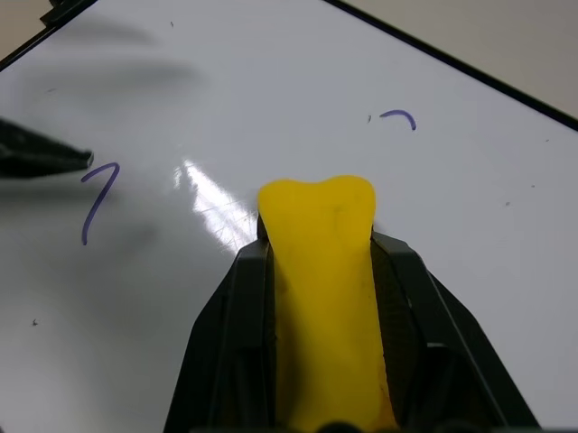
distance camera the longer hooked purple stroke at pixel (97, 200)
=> The camera sees the longer hooked purple stroke at pixel (97, 200) at a depth of 12.5 cm.
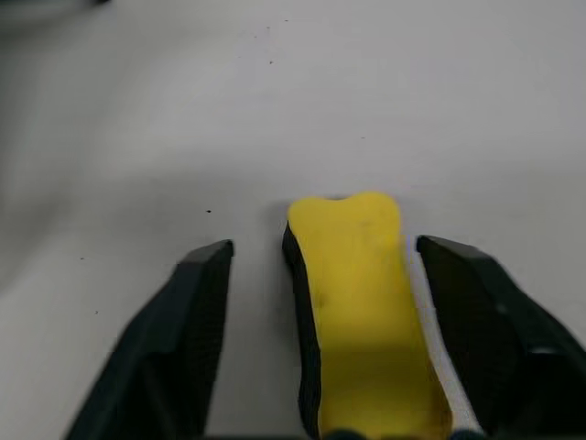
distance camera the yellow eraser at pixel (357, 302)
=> The camera sees the yellow eraser at pixel (357, 302) at a depth of 10.1 cm.
